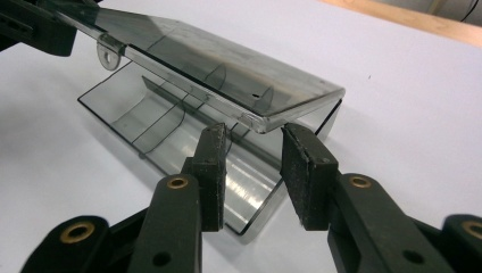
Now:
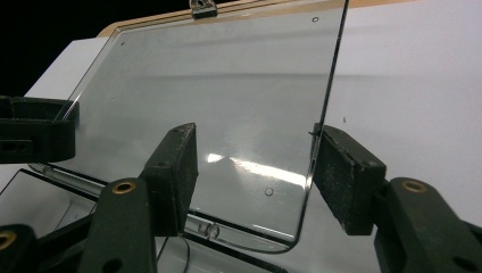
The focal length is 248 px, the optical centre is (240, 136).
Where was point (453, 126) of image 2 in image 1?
[422, 95]
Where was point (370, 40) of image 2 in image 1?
[400, 44]
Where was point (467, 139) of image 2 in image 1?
[426, 102]
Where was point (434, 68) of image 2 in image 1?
[426, 69]
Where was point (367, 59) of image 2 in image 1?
[394, 53]
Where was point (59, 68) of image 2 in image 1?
out of view
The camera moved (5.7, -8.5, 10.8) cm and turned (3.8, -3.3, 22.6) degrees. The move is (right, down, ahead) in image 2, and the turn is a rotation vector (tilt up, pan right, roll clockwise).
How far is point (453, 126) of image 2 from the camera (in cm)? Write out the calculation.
In image 1: (422, 95)
Lens distortion: small
With the camera's turn undone = (422, 95) rotated by (-3.8, 3.3, -22.6) degrees = (413, 39)
Parallax in y = 39 - 126 = -87 px
Pixels from centre = 39 - 136 = -97 px
Depth = (focal length * move down - pixels from centre * move ahead) / parallax = (248 * (-8.5) - (-97) * 10.8) / (-87) = (-2108 - (-1047.6)) / (-87) = -1060.4 / (-87) = 12.2 cm
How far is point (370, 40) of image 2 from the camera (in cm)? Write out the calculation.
In image 1: (400, 44)
Lens distortion: small
With the camera's turn undone = (400, 44) rotated by (-3.8, 3.3, -22.6) degrees = (370, 2)
Parallax in y = 2 - 40 = -38 px
Pixels from centre = 2 - 136 = -134 px
Depth = (focal length * move down - pixels from centre * move ahead) / parallax = (248 * (-8.5) - (-134) * 10.8) / (-38) = (-2108 - (-1447.2)) / (-38) = -660.8 / (-38) = 17.4 cm
